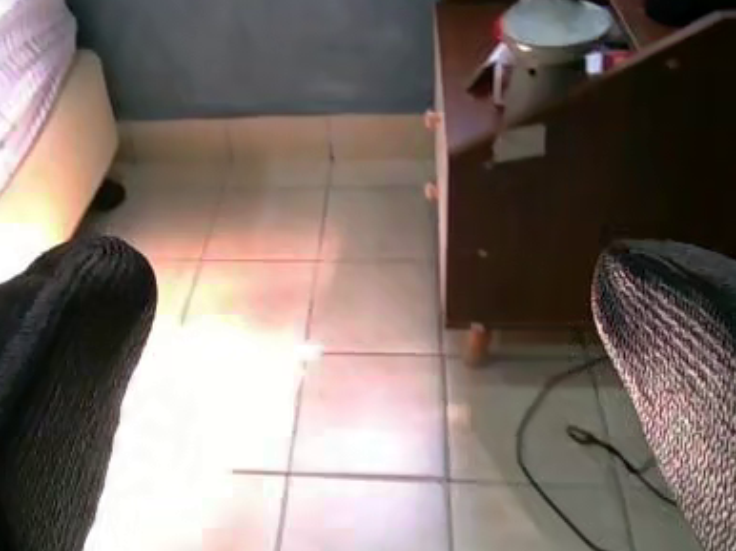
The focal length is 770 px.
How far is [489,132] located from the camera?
81.8 cm

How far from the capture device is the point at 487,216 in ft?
2.862

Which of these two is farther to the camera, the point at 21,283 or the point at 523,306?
the point at 523,306

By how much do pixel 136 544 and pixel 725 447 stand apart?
3.036ft

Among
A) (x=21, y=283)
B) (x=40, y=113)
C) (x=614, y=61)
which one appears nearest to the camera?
(x=21, y=283)

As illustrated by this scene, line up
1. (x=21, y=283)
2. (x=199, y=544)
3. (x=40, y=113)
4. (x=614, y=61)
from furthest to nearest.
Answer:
(x=40, y=113) > (x=199, y=544) > (x=614, y=61) > (x=21, y=283)

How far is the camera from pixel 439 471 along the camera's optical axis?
38.02 inches

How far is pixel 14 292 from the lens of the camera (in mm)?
76

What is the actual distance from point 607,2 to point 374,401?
568 mm

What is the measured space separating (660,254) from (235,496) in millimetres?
914

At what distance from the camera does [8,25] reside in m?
0.961

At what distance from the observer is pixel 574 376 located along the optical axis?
1066mm

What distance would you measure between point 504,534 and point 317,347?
1.171ft

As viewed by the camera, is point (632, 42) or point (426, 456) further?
point (426, 456)

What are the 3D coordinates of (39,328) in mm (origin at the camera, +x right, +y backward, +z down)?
(-30, -71, 5)

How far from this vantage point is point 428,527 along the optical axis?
0.915 m

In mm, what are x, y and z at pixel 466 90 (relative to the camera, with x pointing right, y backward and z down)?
(117, -928, -222)

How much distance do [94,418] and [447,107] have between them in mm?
866

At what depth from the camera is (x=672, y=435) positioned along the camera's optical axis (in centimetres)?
8.8

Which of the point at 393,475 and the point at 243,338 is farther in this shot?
the point at 243,338

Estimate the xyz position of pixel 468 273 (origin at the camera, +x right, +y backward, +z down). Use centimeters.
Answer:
(11.6, -92.3, -0.3)

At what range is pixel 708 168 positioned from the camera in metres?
0.841

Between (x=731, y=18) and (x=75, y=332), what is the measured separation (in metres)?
0.807
